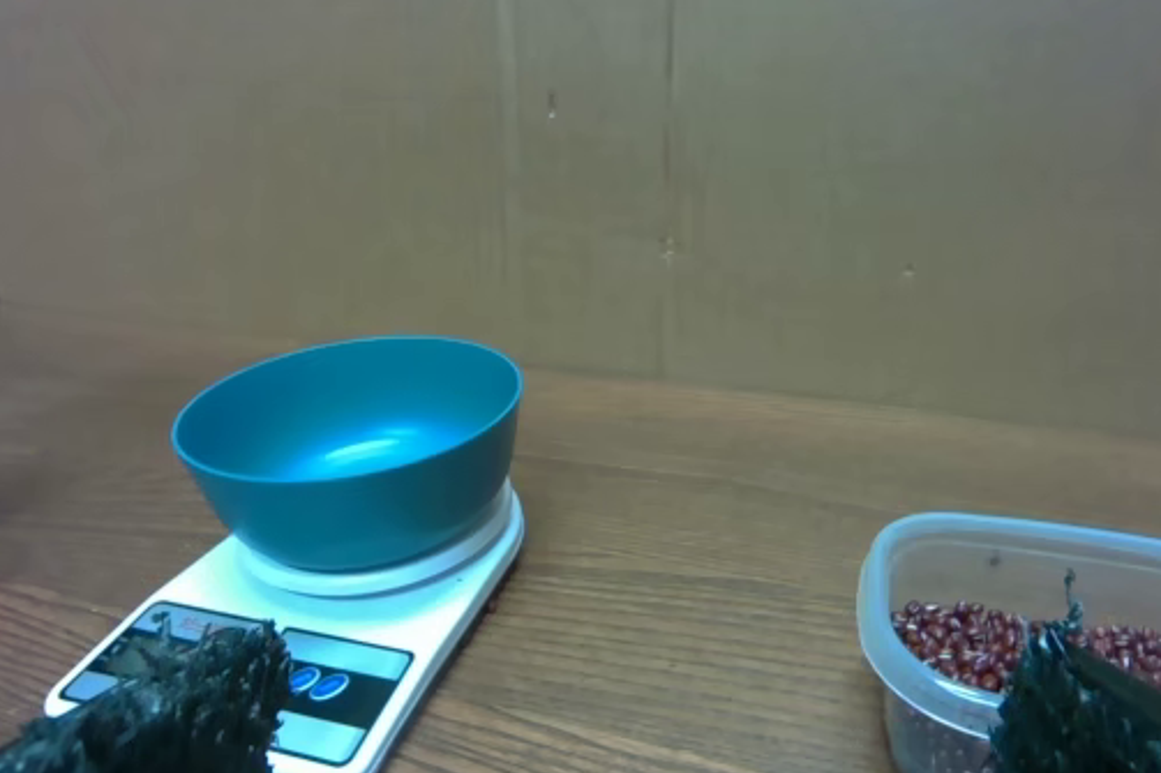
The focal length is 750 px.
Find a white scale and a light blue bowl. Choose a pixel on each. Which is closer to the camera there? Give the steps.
White scale: at (372, 626), depth ≈ 34.2 cm
Light blue bowl: at (347, 444), depth ≈ 44.8 cm
Comparison: 34.2 < 44.8
Answer: white scale
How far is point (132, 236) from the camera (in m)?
0.770
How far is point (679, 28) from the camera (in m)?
0.550
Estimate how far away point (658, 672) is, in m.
0.348
